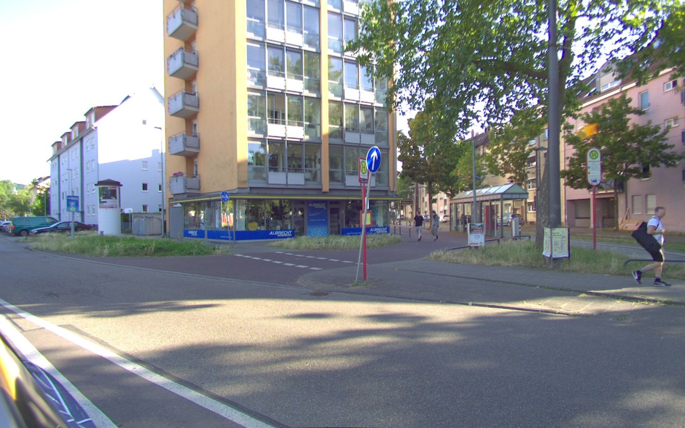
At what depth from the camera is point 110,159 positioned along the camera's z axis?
142 ft

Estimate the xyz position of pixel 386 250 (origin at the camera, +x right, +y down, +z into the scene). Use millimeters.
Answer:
(2336, 1703, 16667)

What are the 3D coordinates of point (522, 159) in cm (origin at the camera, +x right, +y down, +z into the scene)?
(2138, -593, 4101)

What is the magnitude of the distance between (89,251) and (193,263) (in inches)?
286

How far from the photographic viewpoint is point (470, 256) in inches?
495

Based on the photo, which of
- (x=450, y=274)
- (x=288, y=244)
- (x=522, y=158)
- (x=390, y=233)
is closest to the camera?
(x=450, y=274)

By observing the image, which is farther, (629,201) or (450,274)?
(629,201)

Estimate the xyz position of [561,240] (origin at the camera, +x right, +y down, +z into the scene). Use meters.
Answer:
(6.59, 0.81, 10.48)

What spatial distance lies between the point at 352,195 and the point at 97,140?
3618cm

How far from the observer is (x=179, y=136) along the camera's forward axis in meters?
26.7

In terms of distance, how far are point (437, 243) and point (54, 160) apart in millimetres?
72883

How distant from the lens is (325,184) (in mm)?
22204

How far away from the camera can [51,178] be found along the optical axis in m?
67.3

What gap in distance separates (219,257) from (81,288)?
21.2ft

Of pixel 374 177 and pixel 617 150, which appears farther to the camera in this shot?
pixel 617 150

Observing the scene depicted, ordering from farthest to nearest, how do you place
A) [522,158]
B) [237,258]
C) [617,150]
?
1. [522,158]
2. [617,150]
3. [237,258]

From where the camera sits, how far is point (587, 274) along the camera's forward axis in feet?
30.9

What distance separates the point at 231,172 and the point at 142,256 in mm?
7840

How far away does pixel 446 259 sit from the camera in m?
12.7

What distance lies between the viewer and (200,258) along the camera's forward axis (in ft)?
47.0

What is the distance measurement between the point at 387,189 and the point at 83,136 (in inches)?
1709

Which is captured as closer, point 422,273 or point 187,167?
point 422,273

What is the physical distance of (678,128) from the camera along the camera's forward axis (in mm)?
26153
